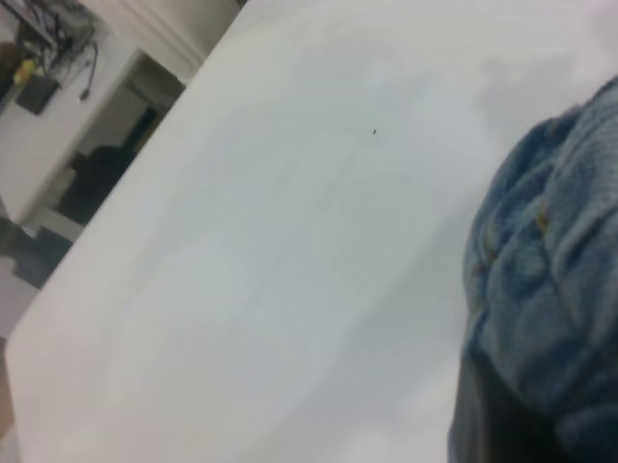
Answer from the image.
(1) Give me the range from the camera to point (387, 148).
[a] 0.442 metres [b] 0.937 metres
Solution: a
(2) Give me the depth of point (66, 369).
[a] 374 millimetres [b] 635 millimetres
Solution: b
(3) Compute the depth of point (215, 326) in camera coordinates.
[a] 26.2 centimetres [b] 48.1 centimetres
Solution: b
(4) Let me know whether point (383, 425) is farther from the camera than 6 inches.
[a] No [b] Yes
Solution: b
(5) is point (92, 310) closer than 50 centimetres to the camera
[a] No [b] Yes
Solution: a
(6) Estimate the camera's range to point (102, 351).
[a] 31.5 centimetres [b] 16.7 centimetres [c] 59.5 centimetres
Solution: c
